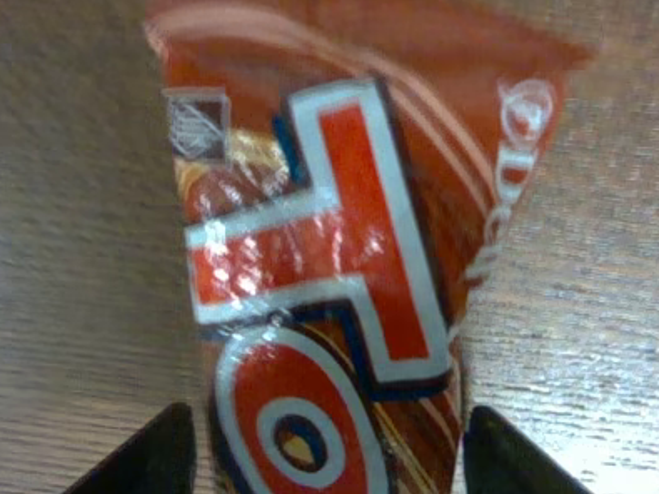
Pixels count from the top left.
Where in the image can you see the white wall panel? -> not in this picture
Checking: how far is the point at (409, 172) from my camera right now? Use metres. Roughly is fine. Digits only. -> 0.07
Which is the far one, the bar at (317, 254) or the point at (15, 413)? -> point at (15, 413)
What's the depth to the point at (249, 57)? Use metres. Roughly is fine. Digits only. -> 0.07
